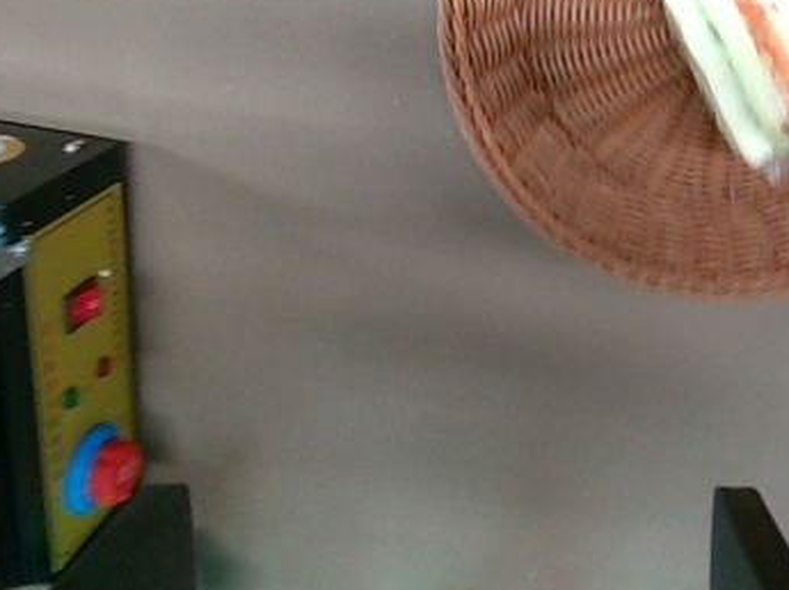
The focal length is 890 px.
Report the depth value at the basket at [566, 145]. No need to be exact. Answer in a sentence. It's roughly 51 centimeters from the lens.
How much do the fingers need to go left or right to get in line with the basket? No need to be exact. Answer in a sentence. I'd say 4 centimeters to the right.
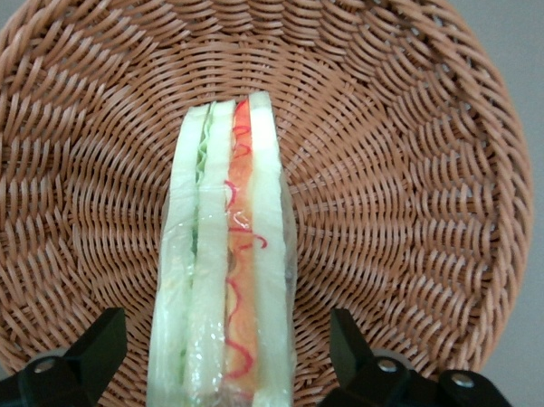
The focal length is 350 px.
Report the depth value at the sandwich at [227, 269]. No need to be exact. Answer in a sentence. It's roughly 13 centimeters from the lens.
